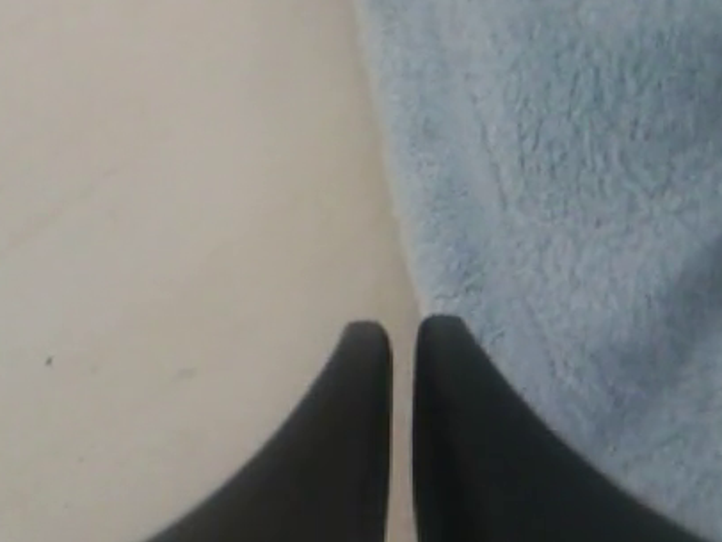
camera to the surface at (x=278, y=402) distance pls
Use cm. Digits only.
17.4
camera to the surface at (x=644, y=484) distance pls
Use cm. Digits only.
16.0
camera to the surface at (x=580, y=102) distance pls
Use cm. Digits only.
15.7
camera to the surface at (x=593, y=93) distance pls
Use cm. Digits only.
15.6
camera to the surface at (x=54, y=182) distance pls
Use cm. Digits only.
17.6
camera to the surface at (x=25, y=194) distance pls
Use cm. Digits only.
17.7
